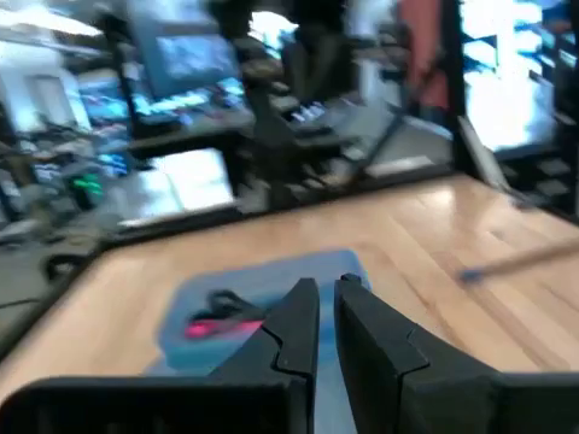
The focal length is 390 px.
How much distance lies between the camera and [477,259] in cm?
47.3

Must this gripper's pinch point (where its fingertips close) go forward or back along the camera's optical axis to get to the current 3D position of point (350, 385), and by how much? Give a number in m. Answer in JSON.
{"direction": "back", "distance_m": 0.022}

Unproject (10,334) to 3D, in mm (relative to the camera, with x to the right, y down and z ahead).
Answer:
(-376, 158, 513)

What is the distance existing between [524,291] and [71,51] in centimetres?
515.6

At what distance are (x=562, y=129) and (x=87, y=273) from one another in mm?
950

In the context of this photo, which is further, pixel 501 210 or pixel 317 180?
pixel 317 180

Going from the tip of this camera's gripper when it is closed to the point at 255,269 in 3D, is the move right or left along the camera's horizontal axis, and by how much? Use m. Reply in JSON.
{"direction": "left", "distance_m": 0.052}

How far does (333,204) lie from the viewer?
30.59 inches

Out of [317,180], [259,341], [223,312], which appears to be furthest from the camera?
[317,180]

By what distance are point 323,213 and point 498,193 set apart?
0.296 meters

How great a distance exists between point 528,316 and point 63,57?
5154mm

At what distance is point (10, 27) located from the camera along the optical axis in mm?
3979

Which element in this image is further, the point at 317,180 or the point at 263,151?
the point at 317,180

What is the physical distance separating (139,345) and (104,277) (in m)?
0.260

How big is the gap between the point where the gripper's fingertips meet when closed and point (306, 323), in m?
0.034

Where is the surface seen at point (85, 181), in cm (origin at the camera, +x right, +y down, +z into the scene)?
(-217.3, -37.8, 410.2)

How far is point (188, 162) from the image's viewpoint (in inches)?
49.42

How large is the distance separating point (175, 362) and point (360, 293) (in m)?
0.313

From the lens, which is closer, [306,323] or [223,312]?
[306,323]

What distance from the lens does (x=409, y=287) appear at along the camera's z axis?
0.449 metres

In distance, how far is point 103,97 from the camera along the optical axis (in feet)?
14.666

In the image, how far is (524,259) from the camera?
451 millimetres

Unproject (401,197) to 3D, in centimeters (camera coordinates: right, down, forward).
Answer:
(20.7, -3.7, 73.0)

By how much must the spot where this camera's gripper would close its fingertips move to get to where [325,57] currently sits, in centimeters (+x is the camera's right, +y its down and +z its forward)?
(2.5, -17.2, 26.3)

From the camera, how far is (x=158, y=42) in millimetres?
1173

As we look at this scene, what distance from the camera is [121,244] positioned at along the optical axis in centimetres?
79.0

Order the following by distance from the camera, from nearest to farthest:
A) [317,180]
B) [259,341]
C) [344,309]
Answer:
[259,341], [344,309], [317,180]
